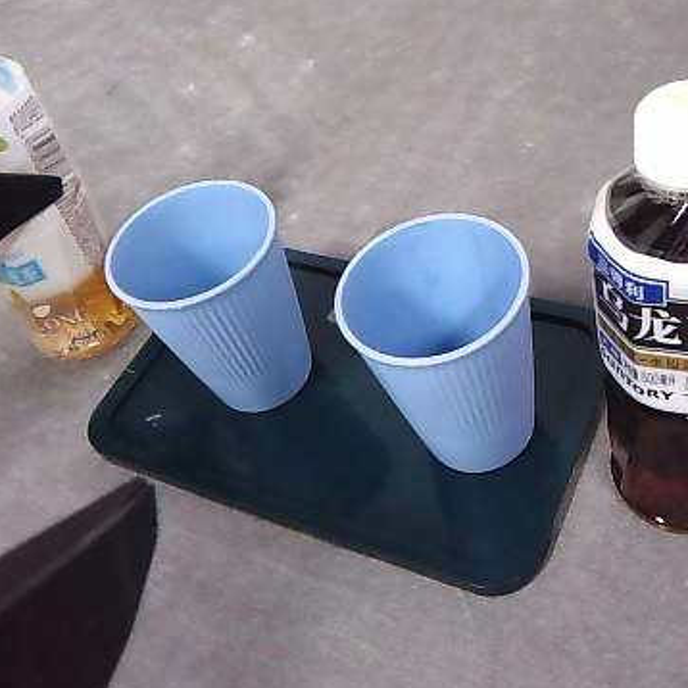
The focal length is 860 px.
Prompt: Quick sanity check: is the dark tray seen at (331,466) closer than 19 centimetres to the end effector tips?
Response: No

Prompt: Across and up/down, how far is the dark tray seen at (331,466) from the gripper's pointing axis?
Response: 4.8 centimetres left / 16.4 centimetres down

